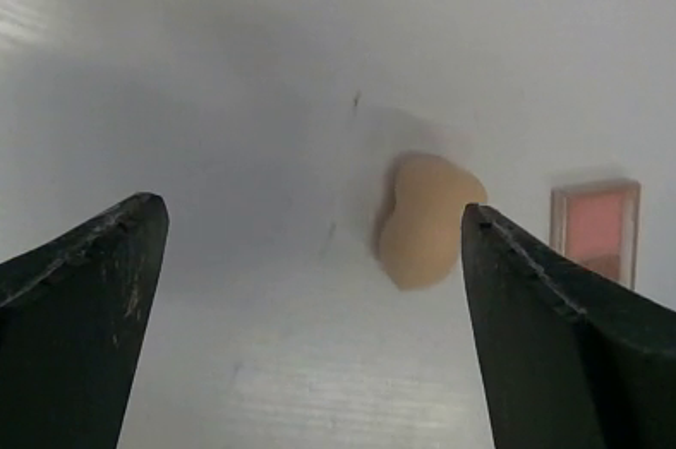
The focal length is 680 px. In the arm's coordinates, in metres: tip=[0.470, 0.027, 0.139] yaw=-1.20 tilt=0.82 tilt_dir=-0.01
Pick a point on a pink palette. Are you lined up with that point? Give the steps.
Pink palette: at (594, 218)
Going straight down, the gripper lands at: (207, 143)
Offset right in the image: about 0.186 m
Offset up in the image: about -0.044 m
Image right, in the arm's axes = (cos(yaw), sin(yaw)) = (cos(-1.20), sin(-1.20)) = (0.362, -0.932)
Image up, in the arm's axes = (-sin(yaw), cos(yaw)) = (0.932, 0.362)
Move = offset right * image right + offset up * image up = 0.186 * (0.362, -0.932) + (-0.044) * (0.932, 0.362) = (0.026, -0.189) m
Target = tip + move = (0.470, 0.027) + (0.026, -0.189) = (0.496, -0.162) m
Length of the move = sqrt(0.026^2 + (-0.189)^2) = 0.191 m
Lined up (within 0.02 m)? 0.191 >= 0.02, so no
